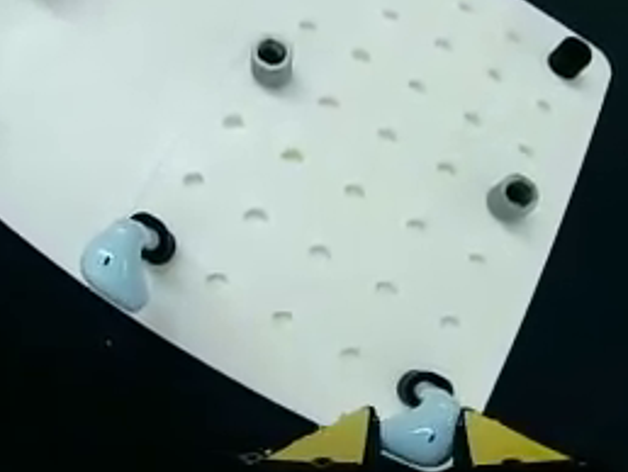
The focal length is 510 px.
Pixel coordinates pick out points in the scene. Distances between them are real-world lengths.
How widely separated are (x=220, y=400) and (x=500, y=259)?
0.089 meters

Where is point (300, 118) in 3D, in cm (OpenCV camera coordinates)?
(-0.4, -3.4, 14.6)

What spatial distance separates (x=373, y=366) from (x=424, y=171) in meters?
0.057

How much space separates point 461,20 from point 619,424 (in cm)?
14.8

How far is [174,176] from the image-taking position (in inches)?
5.48

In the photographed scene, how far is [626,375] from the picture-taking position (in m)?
0.143

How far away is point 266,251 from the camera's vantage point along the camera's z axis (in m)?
0.137

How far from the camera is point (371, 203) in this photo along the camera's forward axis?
14.2cm

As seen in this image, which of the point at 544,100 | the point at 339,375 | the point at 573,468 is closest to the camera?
the point at 573,468

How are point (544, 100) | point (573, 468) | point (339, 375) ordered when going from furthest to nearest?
point (544, 100), point (339, 375), point (573, 468)

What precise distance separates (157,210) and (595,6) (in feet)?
0.618

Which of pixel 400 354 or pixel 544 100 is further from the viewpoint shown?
pixel 544 100

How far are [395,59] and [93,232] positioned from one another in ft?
0.340

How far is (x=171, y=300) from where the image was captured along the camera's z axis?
133mm

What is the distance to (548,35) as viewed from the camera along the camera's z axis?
0.161 m

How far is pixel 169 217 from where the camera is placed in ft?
0.450

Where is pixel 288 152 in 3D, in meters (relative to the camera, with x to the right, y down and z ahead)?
(-0.007, -0.023, 0.143)

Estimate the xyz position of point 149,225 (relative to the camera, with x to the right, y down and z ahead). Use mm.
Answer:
(-41, -2, 124)

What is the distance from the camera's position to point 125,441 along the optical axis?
12.9 centimetres

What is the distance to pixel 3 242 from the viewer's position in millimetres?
138

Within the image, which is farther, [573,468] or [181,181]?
[181,181]

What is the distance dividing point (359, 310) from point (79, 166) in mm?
90
